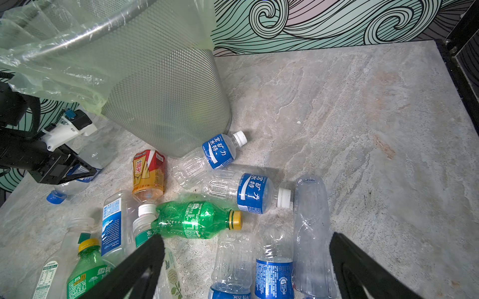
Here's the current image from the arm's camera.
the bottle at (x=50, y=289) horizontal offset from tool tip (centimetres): left 33
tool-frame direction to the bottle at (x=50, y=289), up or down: down
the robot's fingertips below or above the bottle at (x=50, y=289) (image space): above
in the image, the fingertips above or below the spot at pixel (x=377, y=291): above
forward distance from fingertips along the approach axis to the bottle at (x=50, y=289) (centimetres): 9
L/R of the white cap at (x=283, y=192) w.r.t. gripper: right
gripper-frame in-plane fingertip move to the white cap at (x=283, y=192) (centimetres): right 7, down 11
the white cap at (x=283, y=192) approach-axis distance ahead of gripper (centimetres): 16
